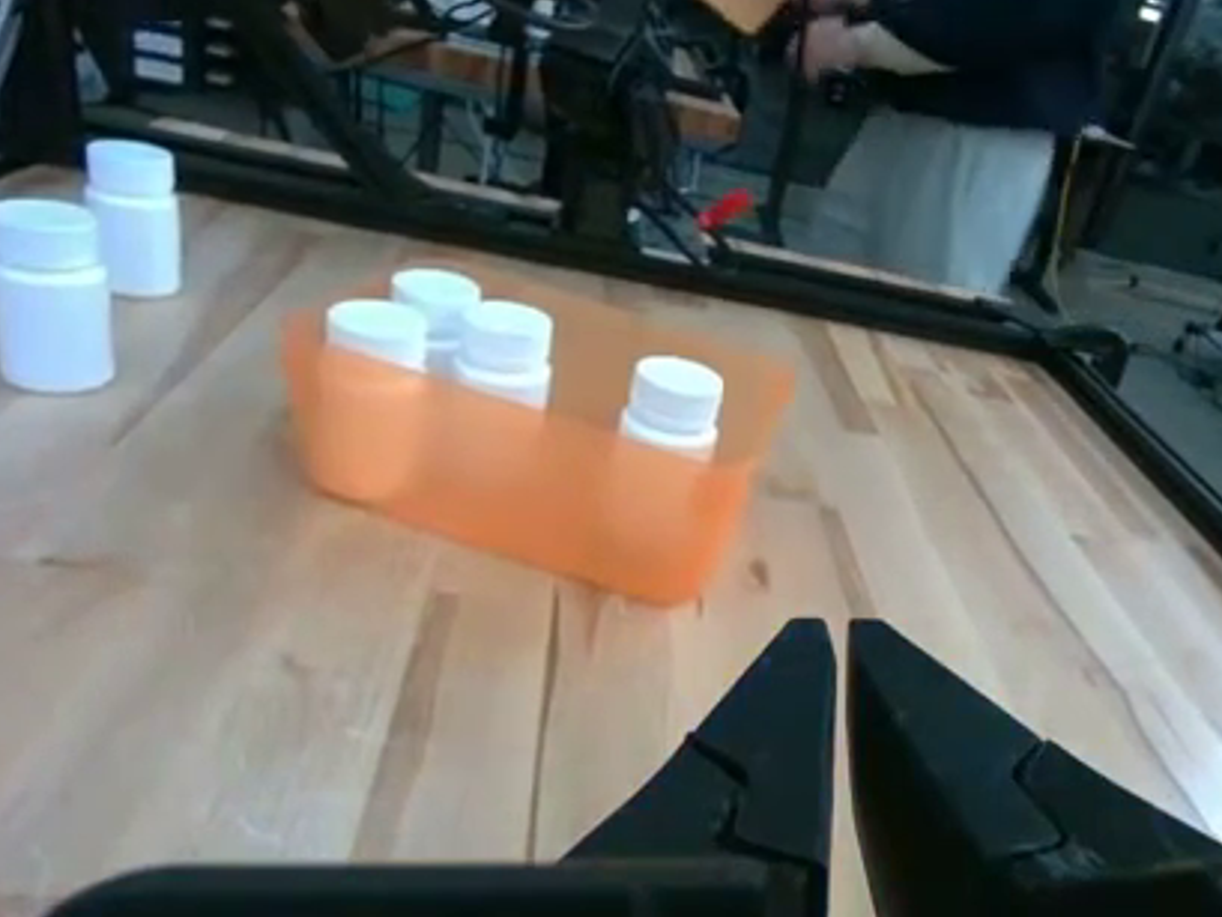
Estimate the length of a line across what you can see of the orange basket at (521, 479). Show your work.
Physical size ≈ 17.9 cm
Opposite edges: (282, 341), (748, 492)
Apparent size = √((748 − 282)² + (492 − 341)²) = 490 px
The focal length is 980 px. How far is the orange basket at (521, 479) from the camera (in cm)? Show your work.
Distance = focal length × physical size ÷ apparent size = 980 × 17.9 ÷ 490 = 35.8 cm
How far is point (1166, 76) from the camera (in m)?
4.214
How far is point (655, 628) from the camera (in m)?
0.362
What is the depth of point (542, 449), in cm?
35.5
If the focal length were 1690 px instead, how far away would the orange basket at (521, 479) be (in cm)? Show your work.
Distance = focal length × physical size ÷ apparent size = 1690 × 17.9 ÷ 490 = 61.7 cm
